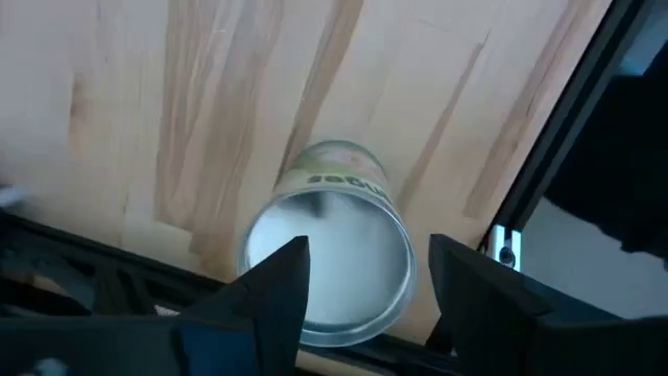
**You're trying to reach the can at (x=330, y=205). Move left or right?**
left

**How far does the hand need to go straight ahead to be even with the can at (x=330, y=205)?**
0.5 in

